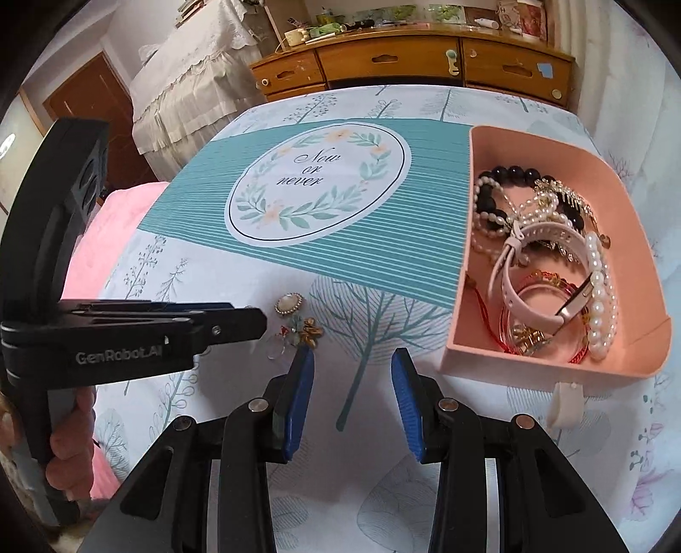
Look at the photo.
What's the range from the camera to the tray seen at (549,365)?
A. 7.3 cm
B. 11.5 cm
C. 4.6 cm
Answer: A
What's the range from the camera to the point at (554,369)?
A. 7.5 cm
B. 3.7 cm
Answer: A
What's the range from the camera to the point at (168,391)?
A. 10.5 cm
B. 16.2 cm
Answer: B
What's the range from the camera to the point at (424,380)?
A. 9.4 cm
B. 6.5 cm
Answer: A
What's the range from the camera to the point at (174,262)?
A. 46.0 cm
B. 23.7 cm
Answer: B
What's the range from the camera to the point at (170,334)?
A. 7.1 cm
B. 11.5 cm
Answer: A
